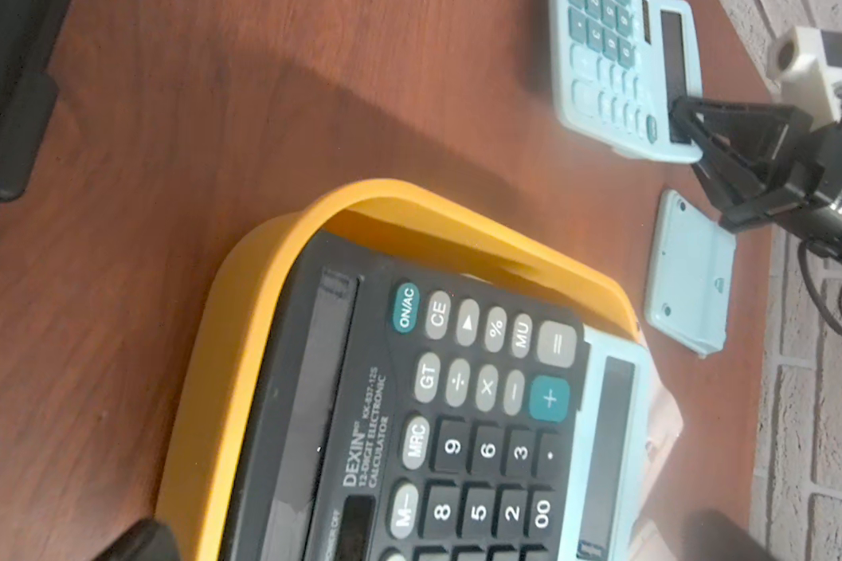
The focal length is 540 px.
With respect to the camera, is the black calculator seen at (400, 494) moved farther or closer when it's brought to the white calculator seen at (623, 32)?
Farther.
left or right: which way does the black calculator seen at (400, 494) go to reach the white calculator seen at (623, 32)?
Right.
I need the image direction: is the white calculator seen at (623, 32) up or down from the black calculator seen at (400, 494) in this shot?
Up.
